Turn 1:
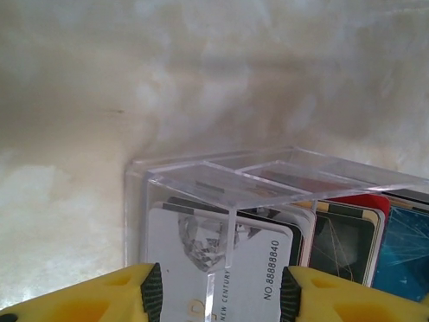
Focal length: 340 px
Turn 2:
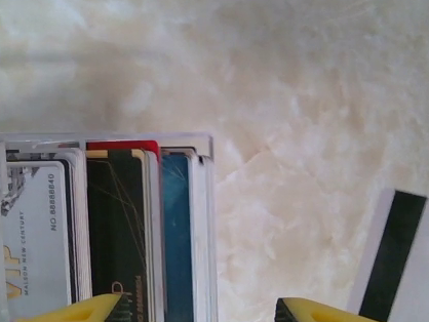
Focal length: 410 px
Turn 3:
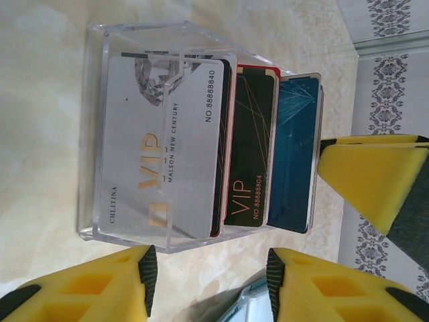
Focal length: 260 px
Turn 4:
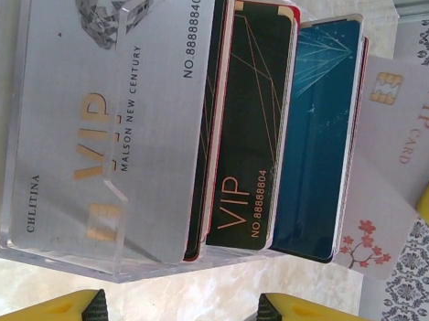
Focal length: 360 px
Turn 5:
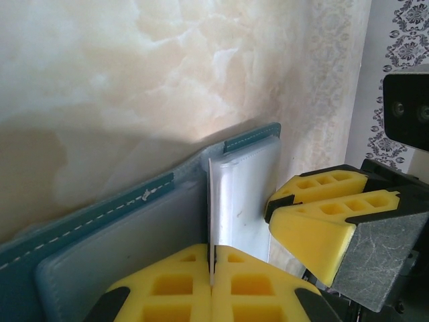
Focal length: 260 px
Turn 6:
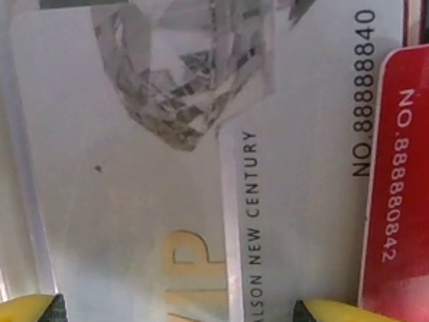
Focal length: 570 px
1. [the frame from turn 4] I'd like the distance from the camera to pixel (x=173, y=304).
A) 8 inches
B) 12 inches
A) 8 inches
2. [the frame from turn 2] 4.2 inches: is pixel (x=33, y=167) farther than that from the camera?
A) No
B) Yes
B) Yes
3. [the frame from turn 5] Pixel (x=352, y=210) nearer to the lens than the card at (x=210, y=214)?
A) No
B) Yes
A) No
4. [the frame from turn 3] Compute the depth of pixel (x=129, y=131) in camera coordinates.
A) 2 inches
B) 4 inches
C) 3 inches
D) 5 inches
D) 5 inches
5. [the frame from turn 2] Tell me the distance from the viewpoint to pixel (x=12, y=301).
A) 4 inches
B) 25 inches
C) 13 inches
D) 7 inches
D) 7 inches
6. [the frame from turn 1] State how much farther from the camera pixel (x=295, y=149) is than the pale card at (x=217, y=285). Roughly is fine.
2 inches
